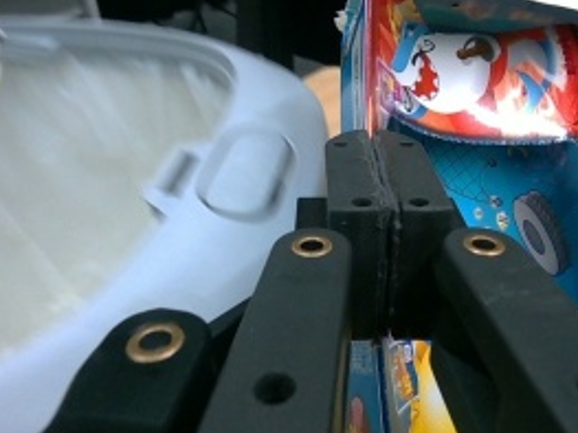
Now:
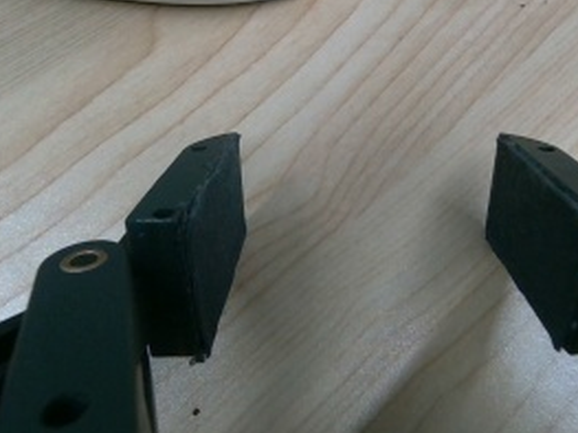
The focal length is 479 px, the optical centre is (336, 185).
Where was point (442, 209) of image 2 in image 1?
out of view
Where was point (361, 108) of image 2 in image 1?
out of view
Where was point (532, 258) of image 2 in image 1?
on the gripper
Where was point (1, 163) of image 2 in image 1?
out of view
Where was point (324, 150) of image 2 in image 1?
out of view
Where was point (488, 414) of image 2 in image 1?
out of view
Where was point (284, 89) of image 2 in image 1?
out of view
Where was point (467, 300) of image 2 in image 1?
out of view
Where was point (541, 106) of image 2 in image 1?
out of view
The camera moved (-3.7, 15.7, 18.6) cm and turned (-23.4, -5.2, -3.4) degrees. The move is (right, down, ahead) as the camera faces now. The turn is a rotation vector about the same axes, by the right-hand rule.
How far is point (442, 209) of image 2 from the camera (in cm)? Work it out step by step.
Same point in image 1: out of view, so can't triangulate
Depth ≈ 11.1 cm
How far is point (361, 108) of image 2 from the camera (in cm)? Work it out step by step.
Same point in image 1: out of view, so can't triangulate
Depth ≈ 12.3 cm
